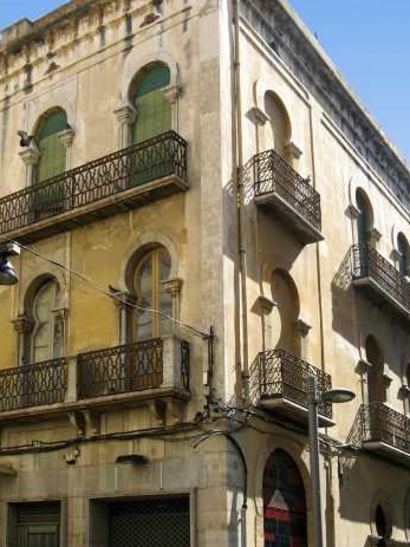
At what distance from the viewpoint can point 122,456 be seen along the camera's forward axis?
16.5 m

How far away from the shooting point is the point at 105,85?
20.1 metres

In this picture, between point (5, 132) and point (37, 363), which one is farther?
point (5, 132)

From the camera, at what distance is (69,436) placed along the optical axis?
1781 centimetres

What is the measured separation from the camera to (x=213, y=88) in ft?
58.7

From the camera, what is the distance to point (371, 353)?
23478 millimetres

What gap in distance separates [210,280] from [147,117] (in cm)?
458

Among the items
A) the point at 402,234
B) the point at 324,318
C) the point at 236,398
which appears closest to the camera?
the point at 236,398

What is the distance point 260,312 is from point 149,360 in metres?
2.54

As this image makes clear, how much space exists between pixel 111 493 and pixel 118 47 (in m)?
9.81

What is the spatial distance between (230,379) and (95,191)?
531 cm

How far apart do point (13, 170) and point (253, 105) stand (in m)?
6.19

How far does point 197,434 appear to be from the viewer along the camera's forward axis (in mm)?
15983

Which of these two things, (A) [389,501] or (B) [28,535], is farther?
(A) [389,501]

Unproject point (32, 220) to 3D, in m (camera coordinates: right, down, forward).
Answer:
(-3.87, -1.19, 19.92)

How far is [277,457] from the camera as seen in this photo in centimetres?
1760

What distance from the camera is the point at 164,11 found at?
63.3 feet

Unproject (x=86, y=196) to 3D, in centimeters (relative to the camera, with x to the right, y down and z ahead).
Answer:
(-252, -164, 1894)

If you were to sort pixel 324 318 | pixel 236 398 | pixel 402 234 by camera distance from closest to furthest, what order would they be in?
pixel 236 398
pixel 324 318
pixel 402 234

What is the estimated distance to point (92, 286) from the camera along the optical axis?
60.9ft

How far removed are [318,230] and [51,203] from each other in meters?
5.87

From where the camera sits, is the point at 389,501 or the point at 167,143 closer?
the point at 167,143

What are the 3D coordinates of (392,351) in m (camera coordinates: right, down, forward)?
(5.19, 2.15, 24.47)
